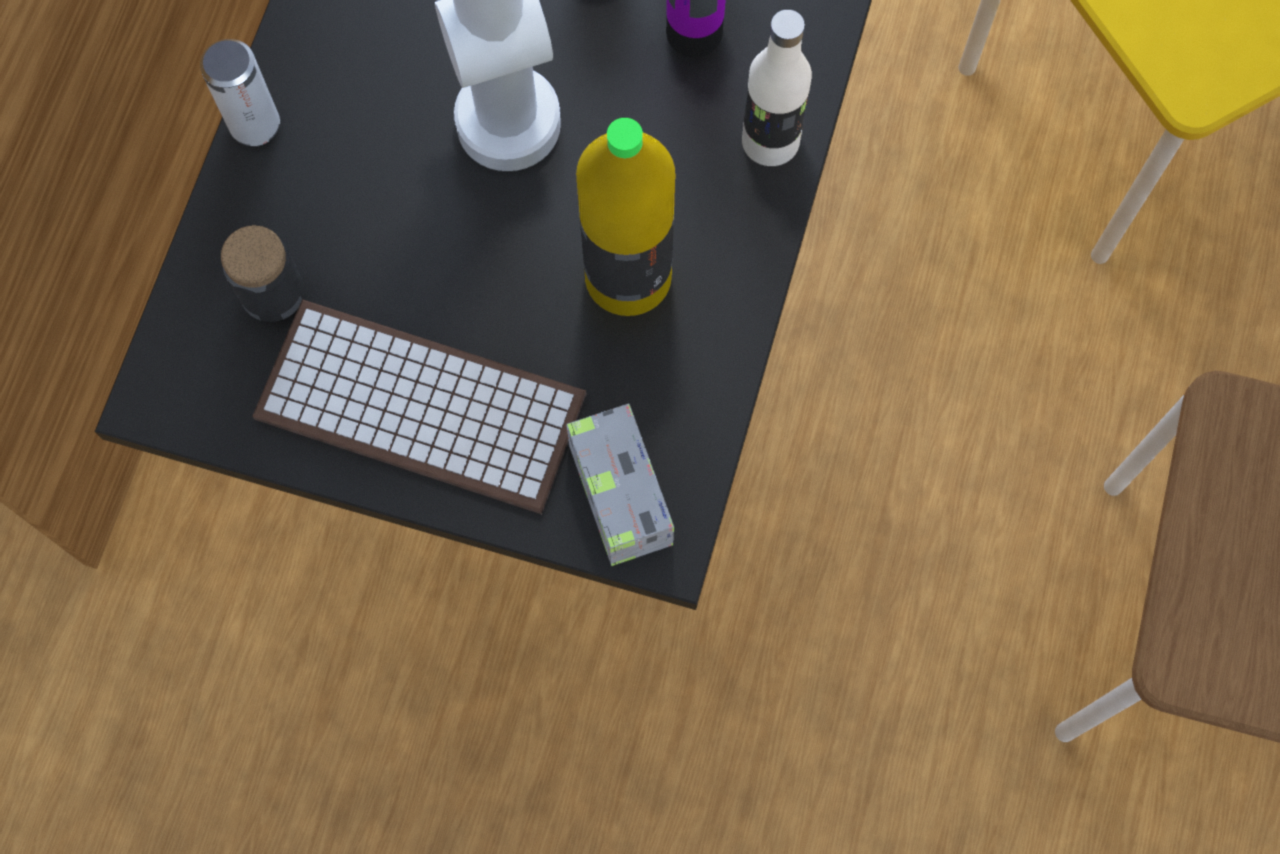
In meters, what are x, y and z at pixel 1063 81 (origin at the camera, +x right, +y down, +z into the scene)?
(0.685, -0.559, 2.859)

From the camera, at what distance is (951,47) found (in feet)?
9.44

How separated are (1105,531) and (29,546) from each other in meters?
1.60

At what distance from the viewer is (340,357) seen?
174.8cm

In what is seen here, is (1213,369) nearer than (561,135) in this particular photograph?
No

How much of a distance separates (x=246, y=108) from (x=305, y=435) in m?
0.33

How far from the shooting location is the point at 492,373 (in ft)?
5.71

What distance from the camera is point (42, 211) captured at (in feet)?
6.97

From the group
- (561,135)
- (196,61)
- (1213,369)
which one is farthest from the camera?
(1213,369)

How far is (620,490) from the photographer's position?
5.398ft

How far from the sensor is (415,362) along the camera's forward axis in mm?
1746

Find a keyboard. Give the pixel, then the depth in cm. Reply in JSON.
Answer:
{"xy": [420, 406], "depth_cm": 172.9}

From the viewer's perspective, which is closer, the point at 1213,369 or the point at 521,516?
the point at 521,516

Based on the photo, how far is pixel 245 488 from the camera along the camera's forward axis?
8.714 ft

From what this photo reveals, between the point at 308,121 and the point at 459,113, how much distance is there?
0.542 ft

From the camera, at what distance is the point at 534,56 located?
5.397ft

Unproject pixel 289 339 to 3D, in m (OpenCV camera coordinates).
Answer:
(-0.348, -0.087, 1.754)

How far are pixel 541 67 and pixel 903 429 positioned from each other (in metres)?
1.04
